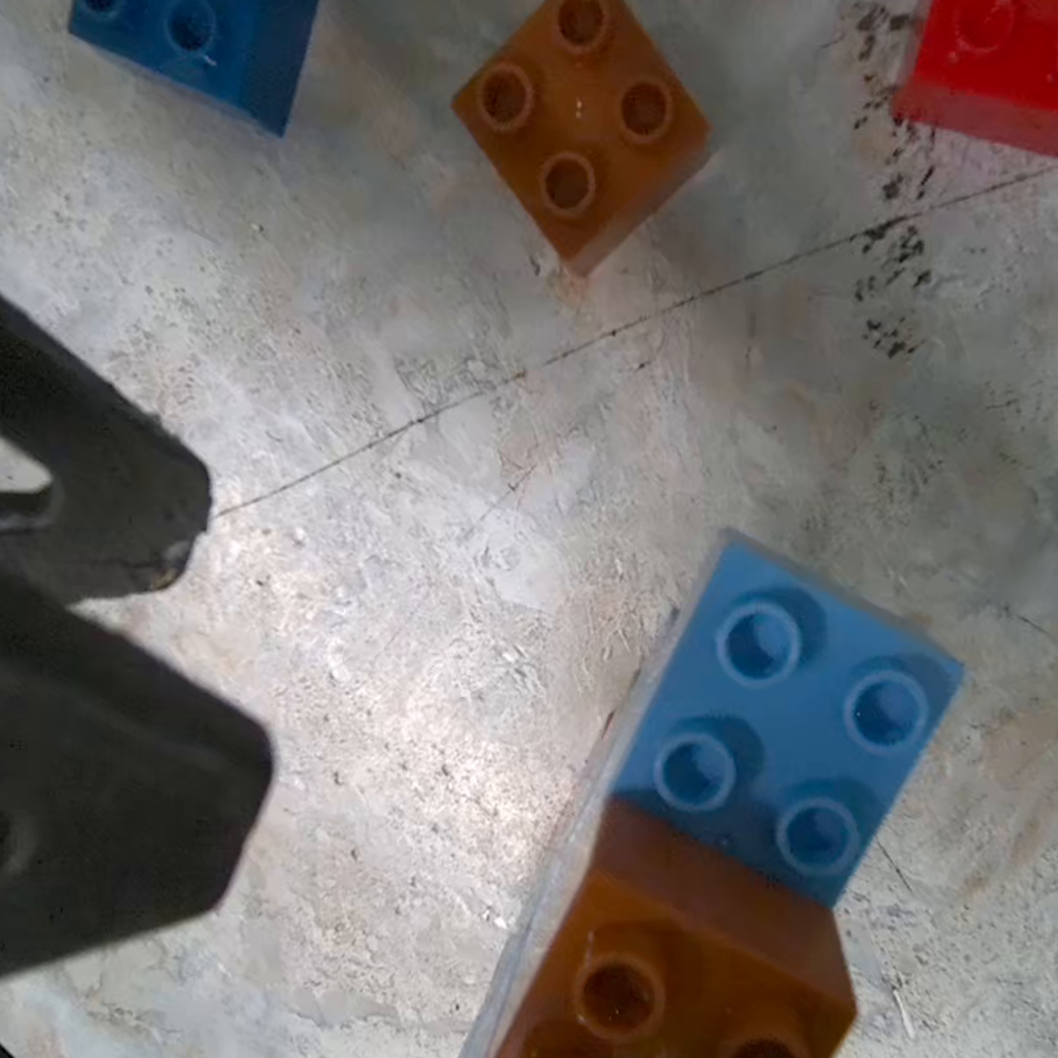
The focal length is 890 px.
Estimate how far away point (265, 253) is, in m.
0.175
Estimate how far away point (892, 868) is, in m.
0.191
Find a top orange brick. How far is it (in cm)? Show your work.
Pixel: (580, 113)
Edges: (503, 177), (663, 60)
Size in pixels = sqrt((663 - 503)^2 + (177 - 60)^2) = 198 px
Actual size ≈ 3.1 cm
Depth = focal length * actual size / size in pixels = 890 * 3.1 / 198 = 13.9 cm
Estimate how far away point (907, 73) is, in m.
0.159
